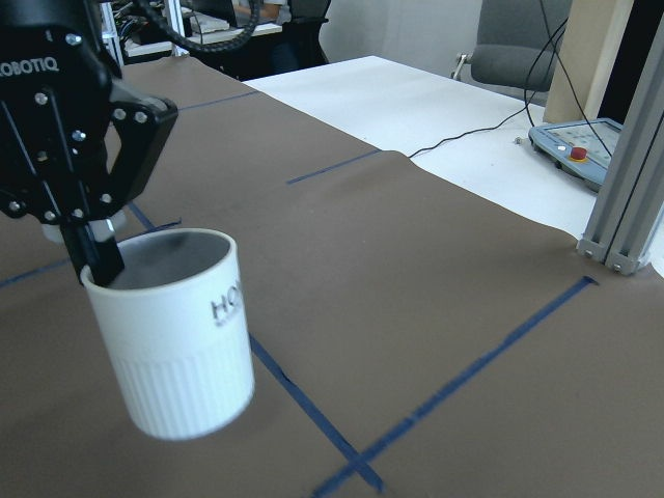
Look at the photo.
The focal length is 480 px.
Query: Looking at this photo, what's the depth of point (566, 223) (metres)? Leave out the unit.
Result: 0.814
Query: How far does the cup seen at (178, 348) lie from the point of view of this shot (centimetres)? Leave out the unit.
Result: 28.6
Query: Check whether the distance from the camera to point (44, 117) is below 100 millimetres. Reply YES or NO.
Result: NO.
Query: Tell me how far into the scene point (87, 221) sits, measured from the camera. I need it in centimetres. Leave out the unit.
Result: 27.3
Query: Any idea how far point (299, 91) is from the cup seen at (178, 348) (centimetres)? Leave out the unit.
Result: 119.7
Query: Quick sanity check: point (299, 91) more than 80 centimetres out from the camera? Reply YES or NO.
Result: YES.
